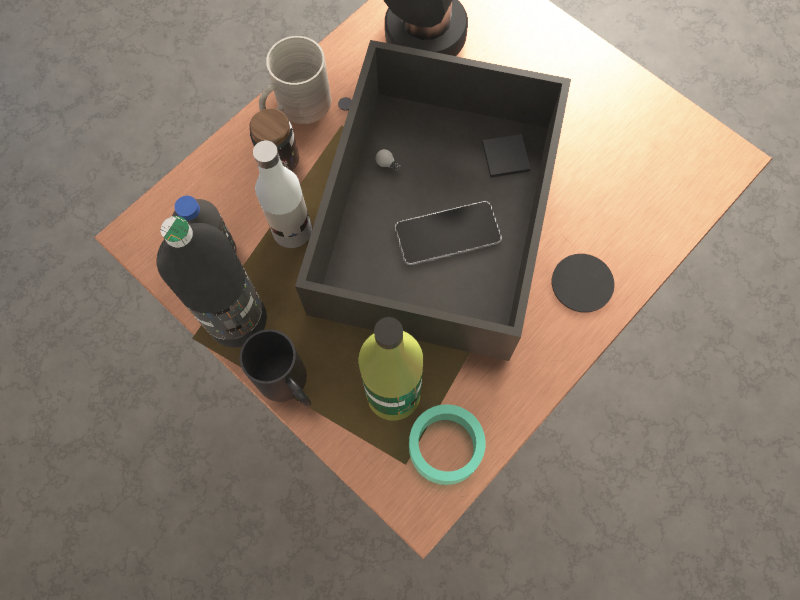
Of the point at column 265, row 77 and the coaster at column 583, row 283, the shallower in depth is the coaster at column 583, row 283.
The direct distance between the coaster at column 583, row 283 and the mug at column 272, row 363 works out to 47 centimeters.
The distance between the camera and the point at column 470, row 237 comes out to 113 centimeters.
